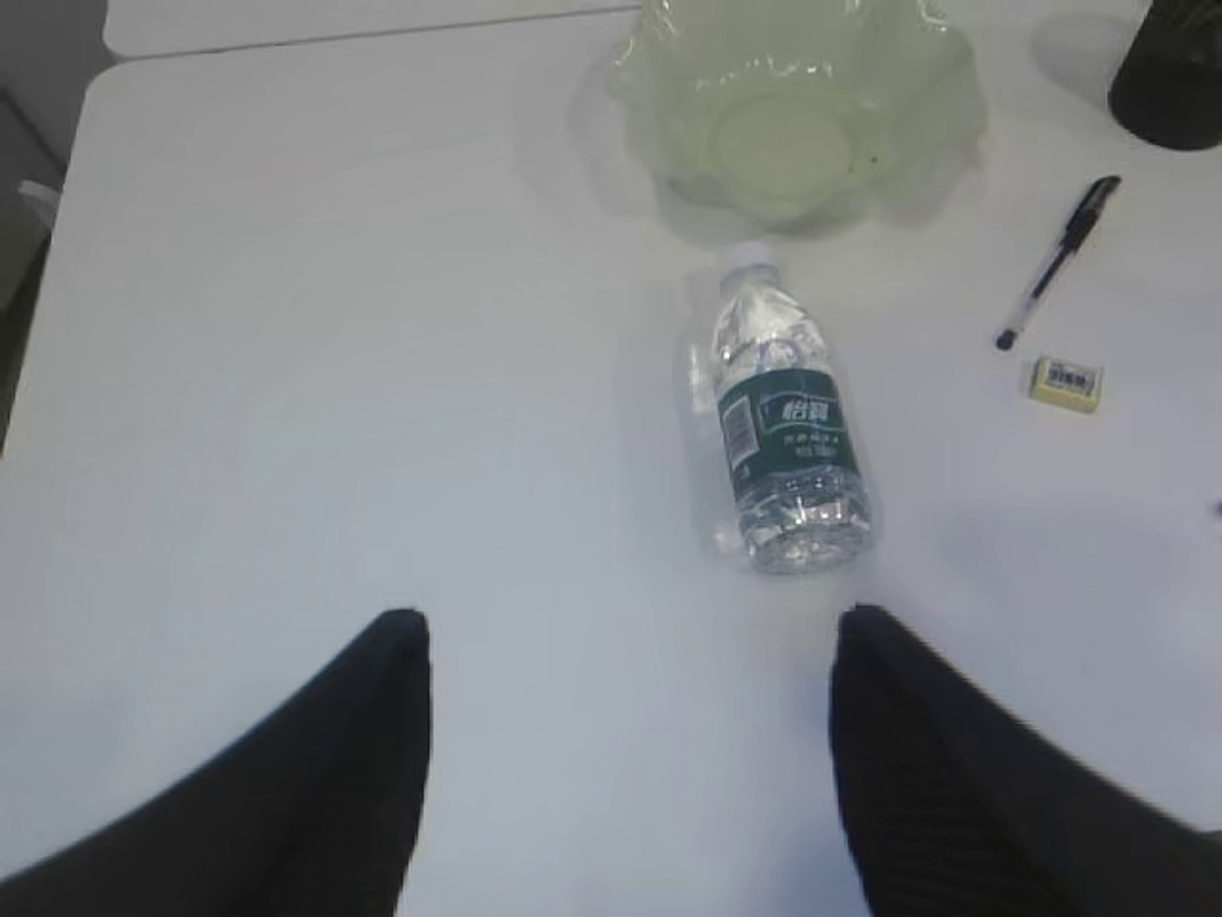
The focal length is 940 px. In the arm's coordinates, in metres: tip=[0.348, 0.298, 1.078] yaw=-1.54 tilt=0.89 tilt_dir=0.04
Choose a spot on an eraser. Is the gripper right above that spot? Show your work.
Eraser: pixel (1068, 379)
Going straight down, the gripper lands at: (622, 881)
Error right in the picture ≈ 0.232 m
Error up in the picture ≈ 0.239 m
Picture right, in the arm's axes = (cos(yaw), sin(yaw)) = (cos(-1.54), sin(-1.54)) = (0.031, -1.000)
Picture up, in the arm's axes = (-sin(yaw), cos(yaw)) = (1.000, 0.031)
Move = error right · picture right + error up · picture up = 0.232 · (0.031, -1.000) + 0.239 · (1.000, 0.031) = (0.246, -0.225) m
Goal = tip + move = (0.348, 0.298) + (0.246, -0.225) = (0.594, 0.073) m
Distance to move = √(0.246² + (-0.225)²) = 0.333 m
Lined up (within 0.02 m)? 0.333 ≥ 0.02, so no
